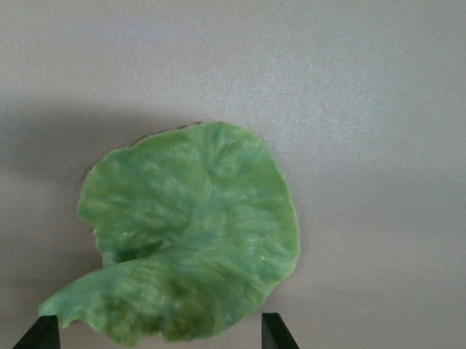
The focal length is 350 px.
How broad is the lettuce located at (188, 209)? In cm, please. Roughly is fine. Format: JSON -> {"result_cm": 11}
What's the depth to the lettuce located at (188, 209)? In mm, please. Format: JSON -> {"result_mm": 176}
